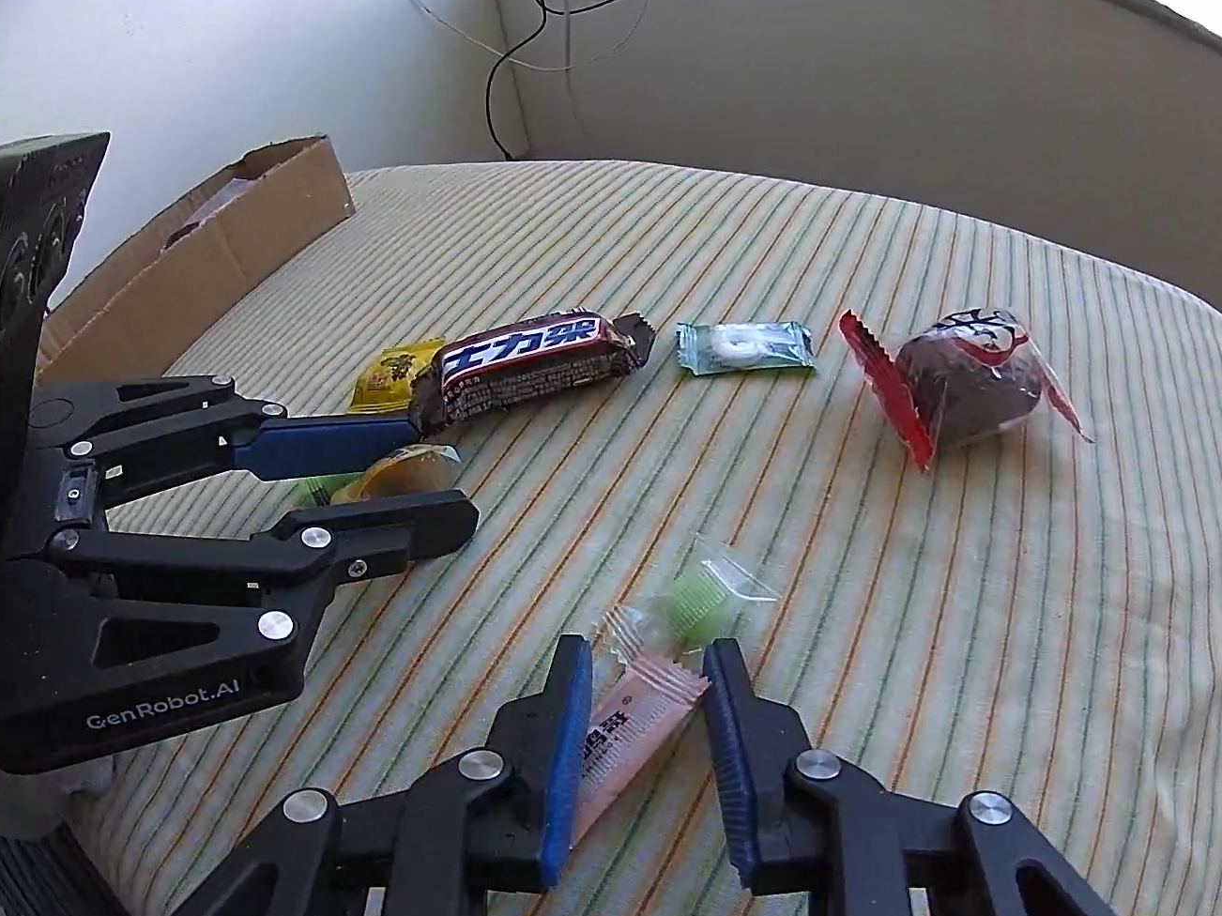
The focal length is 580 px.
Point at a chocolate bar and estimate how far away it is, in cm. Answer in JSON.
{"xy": [544, 355], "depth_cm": 17.3}
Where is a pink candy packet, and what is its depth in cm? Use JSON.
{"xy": [649, 702], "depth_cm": 11.0}
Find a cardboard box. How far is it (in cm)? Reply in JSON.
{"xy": [169, 282], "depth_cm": 23.1}
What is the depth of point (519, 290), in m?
0.232
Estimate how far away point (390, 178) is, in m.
0.360
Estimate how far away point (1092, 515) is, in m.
0.134
